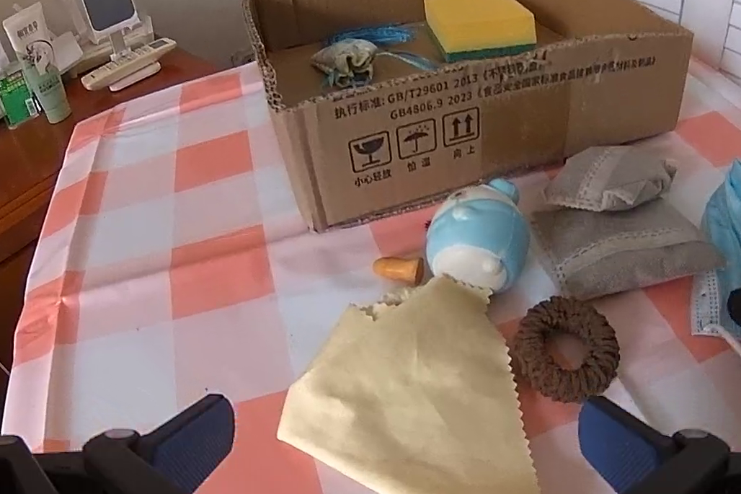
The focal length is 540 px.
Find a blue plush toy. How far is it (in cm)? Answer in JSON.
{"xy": [478, 244], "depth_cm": 21.4}
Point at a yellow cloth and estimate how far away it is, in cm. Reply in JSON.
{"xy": [424, 409], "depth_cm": 19.2}
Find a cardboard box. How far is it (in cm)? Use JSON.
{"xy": [485, 128], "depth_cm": 26.5}
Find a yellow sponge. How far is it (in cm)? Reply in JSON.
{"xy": [479, 25], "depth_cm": 35.0}
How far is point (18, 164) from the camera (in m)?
0.486
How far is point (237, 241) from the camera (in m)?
0.280
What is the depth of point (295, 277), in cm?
26.0
